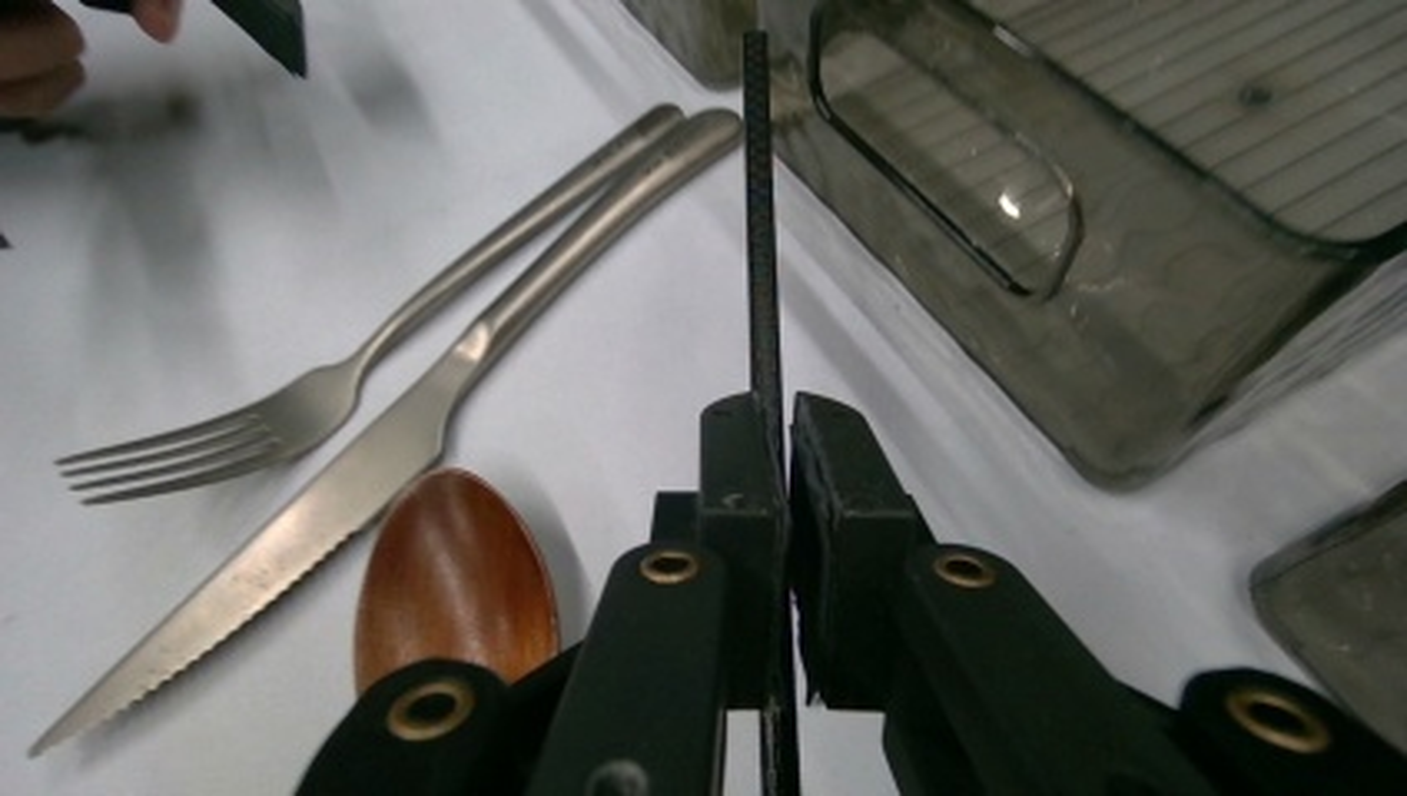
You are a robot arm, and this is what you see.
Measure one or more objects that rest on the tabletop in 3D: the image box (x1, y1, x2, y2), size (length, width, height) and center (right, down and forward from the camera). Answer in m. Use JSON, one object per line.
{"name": "silver fork", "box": [56, 106, 684, 504], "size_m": [0.192, 0.036, 0.015], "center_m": [-0.080, -0.028, 0.200]}

